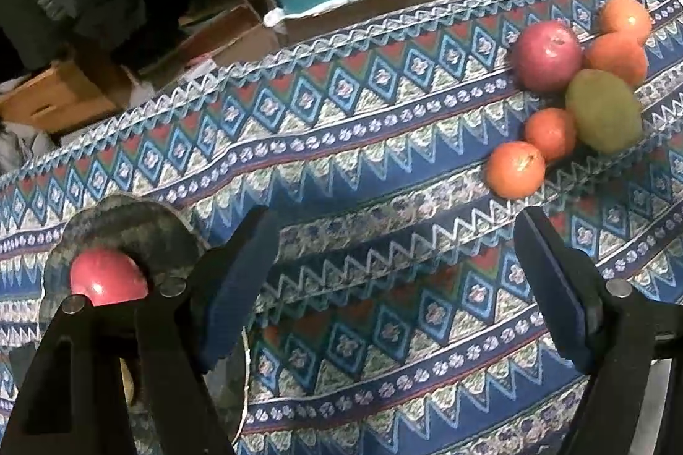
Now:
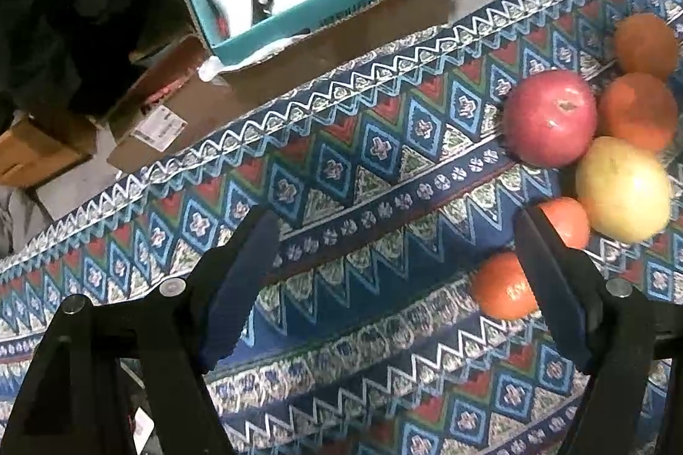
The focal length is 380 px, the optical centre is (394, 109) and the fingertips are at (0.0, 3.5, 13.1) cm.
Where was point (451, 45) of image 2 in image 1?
[475, 3]
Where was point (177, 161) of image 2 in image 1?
[252, 63]
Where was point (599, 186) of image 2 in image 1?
[583, 100]
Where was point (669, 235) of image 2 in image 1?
[645, 165]
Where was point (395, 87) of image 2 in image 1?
[433, 25]
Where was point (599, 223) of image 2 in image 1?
[585, 131]
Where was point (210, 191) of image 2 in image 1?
[281, 84]
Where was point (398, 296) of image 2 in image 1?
[425, 175]
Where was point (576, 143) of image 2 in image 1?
[567, 68]
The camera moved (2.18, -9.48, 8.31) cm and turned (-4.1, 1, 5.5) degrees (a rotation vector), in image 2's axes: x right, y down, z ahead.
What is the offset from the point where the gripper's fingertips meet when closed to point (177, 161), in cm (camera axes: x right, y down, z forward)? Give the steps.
Match in image 1: (252, 63)
Lens distortion: too large to triangulate
Depth by eye ≈ 25.3 cm
Right of the camera ≈ -16.5 cm
Down from the camera ≈ 3.9 cm
Offset = (right, down, depth) - fingertips = (-16.5, 3.9, 25.3) - (0.0, 3.5, 13.1) = (-16.5, 0.4, 12.2) cm
Is that point where the fingertips would close? no
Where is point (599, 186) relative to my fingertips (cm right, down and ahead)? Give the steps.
Match in image 1: (583, 100)
Lens distortion: too large to triangulate
Depth by eye ≈ 21.4 cm
Right of the camera ≈ 13.1 cm
Down from the camera ≈ 4.9 cm
Offset = (right, down, depth) - fingertips = (13.1, 4.9, 21.4) - (0.0, 3.5, 13.1) = (13.1, 1.4, 8.3) cm
Is that point where the fingertips would close? no
